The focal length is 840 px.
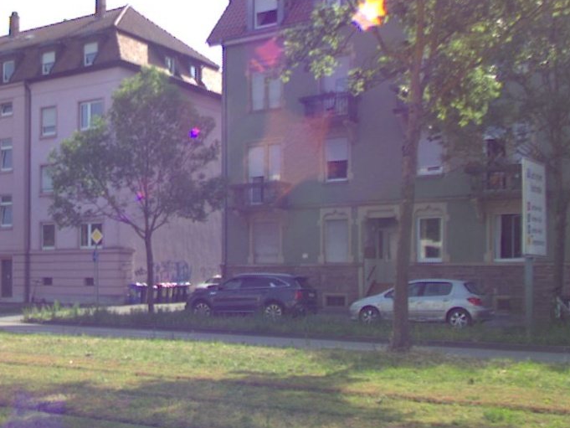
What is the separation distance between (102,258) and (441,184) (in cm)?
1682

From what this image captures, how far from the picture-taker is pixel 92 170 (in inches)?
1248

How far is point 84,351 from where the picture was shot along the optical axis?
565 inches

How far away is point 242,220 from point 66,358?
83.5ft

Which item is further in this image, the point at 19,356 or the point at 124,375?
the point at 19,356

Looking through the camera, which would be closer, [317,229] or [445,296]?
[445,296]

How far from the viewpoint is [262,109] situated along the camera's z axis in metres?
39.1

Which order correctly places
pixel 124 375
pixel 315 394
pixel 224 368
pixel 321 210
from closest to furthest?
pixel 315 394, pixel 124 375, pixel 224 368, pixel 321 210

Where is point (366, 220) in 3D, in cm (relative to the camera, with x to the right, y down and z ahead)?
(315, 31, 3671)

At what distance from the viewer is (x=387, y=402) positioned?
9.20m

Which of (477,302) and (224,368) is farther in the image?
(477,302)

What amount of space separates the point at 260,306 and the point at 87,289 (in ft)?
62.7

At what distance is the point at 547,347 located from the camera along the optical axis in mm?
21116

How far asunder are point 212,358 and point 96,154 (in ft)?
56.1

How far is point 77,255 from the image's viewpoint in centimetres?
4277

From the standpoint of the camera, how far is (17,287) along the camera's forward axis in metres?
44.1

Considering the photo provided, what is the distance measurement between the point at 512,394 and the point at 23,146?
127 feet

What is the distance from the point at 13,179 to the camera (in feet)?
147

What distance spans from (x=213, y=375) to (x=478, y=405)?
134 inches

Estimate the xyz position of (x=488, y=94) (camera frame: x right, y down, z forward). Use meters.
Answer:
(3.54, -2.11, 16.88)

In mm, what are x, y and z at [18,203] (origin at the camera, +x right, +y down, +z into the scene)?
(-14494, -681, 44429)

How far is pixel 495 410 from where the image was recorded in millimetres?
8272

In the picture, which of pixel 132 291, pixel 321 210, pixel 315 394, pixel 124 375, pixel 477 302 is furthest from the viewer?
pixel 132 291
